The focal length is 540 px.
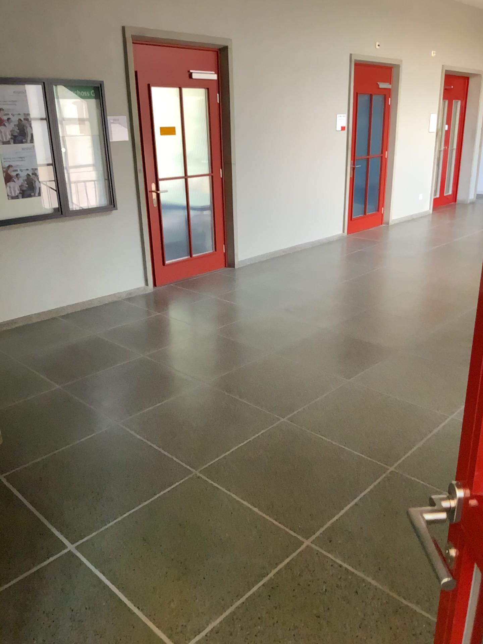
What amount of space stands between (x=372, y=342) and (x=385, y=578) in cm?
233

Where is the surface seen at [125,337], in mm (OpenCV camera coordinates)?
(-927, 179, 4328)

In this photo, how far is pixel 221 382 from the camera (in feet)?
11.6

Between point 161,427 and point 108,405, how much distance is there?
45 cm

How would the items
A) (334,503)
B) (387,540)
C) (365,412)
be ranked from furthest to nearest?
(365,412) > (334,503) > (387,540)

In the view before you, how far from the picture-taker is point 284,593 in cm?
194

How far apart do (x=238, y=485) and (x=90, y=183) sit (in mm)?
3381

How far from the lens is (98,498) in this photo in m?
2.45

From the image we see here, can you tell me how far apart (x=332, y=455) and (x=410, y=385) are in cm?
98

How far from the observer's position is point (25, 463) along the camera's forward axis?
8.93 ft

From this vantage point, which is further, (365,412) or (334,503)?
(365,412)

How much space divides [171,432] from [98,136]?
3.07m

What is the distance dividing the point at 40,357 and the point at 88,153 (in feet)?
6.38

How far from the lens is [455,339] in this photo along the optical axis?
4.13 meters

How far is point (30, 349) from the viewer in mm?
4117

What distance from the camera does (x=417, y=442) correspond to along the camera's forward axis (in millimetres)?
2795

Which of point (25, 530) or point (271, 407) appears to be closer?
point (25, 530)

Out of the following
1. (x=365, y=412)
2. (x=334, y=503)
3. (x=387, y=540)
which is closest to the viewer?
(x=387, y=540)

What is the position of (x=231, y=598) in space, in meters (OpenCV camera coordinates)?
(-0.03, 1.02, 1.92)

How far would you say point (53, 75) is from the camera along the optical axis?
445 centimetres

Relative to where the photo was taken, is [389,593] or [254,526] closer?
[389,593]

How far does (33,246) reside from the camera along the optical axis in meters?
4.67

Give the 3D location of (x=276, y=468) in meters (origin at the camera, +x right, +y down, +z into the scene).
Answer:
(0.18, 0.75, 2.64)
